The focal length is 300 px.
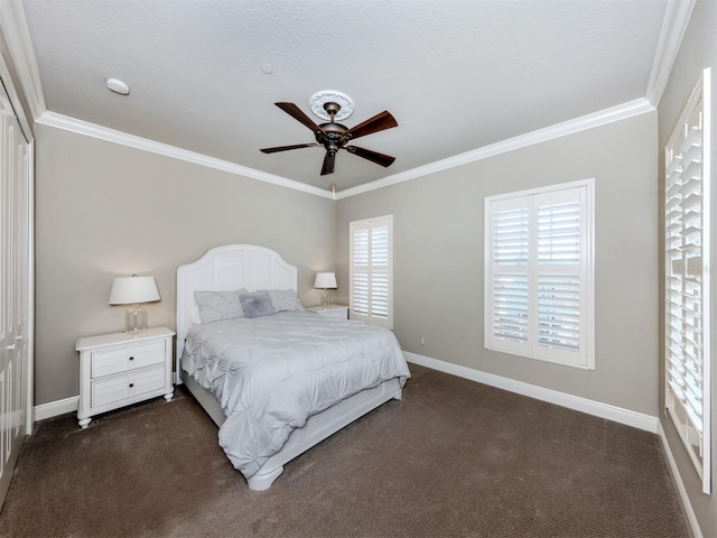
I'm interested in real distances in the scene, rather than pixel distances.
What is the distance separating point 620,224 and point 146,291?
15.0 feet

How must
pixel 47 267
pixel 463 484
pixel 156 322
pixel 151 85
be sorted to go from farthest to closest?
pixel 156 322 > pixel 47 267 > pixel 151 85 > pixel 463 484

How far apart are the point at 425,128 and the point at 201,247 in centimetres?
307

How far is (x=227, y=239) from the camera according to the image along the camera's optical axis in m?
4.12

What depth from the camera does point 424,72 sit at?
2.19 m

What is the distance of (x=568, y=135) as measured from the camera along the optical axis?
116 inches

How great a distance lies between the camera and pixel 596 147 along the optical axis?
2.80 meters

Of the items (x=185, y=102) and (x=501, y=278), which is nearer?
(x=185, y=102)

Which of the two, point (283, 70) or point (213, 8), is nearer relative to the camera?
point (213, 8)

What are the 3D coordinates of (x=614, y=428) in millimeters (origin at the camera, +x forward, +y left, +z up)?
(2566, -2214, -1381)

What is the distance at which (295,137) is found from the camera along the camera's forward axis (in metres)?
3.21

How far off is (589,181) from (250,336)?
3.52 metres

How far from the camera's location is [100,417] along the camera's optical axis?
273 centimetres

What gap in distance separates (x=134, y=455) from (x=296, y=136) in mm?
3141

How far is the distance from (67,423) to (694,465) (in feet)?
14.8

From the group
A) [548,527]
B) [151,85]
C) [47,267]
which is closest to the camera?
[548,527]

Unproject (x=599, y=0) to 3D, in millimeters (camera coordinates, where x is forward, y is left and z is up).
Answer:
(1622, -1320, 1467)

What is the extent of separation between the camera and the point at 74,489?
1864 mm

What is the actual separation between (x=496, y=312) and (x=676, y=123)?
2.12 metres

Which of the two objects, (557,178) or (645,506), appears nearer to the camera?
(645,506)

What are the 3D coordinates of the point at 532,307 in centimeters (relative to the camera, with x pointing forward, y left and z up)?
(315, -185, -41)

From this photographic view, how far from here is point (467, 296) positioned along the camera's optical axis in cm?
371

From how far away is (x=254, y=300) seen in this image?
3881 mm
